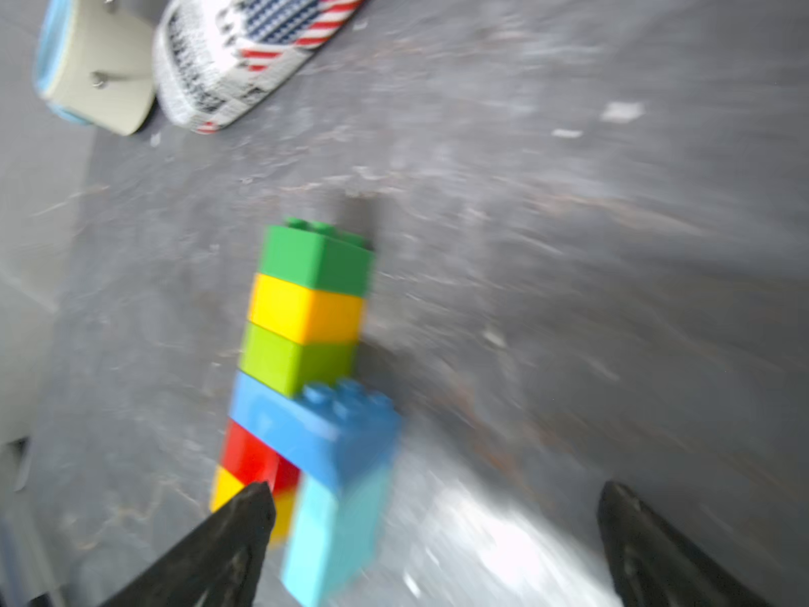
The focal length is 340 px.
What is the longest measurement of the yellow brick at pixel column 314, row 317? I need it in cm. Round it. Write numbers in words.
four centimetres
